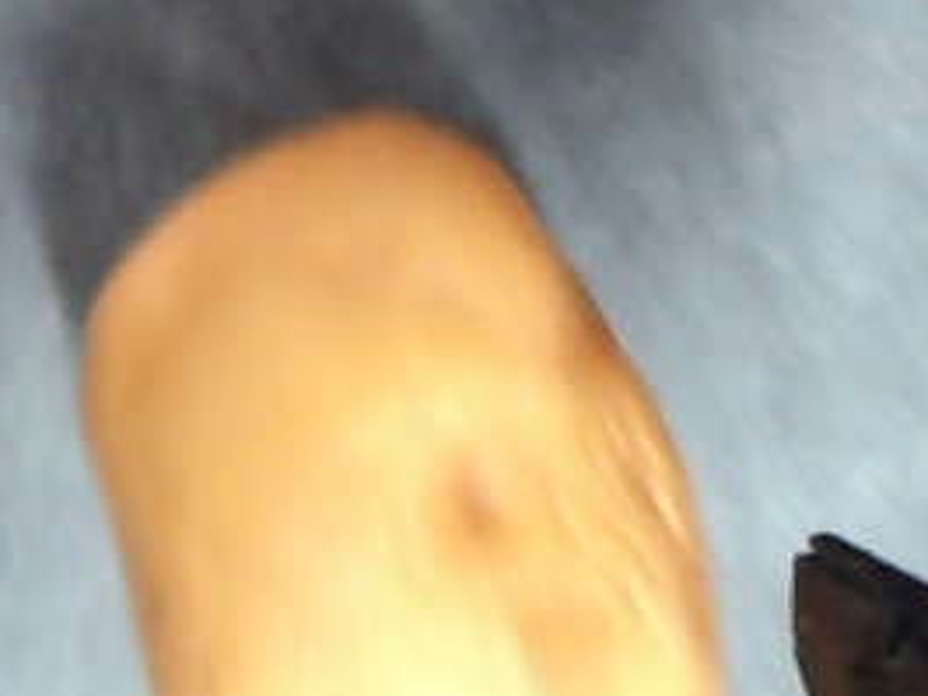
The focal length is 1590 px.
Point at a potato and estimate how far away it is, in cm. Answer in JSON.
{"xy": [390, 473], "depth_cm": 13.6}
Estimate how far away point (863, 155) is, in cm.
19.5
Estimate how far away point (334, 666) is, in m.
0.135
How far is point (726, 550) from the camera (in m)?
0.199
